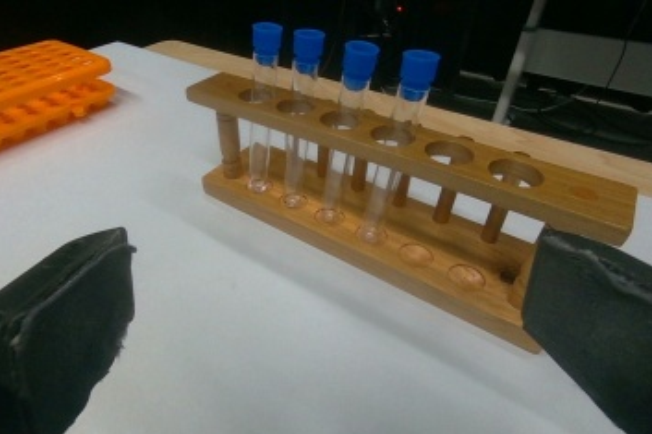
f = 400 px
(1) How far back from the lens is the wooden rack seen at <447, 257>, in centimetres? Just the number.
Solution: 23.6
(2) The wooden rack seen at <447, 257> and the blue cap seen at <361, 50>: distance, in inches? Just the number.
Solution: 5.0
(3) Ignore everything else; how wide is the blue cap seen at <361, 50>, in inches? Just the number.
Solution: 0.6
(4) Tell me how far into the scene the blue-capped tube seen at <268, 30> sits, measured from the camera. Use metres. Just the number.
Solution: 0.218
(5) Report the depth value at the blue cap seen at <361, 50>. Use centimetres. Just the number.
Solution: 19.3
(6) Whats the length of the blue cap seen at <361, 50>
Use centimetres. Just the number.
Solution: 2.4
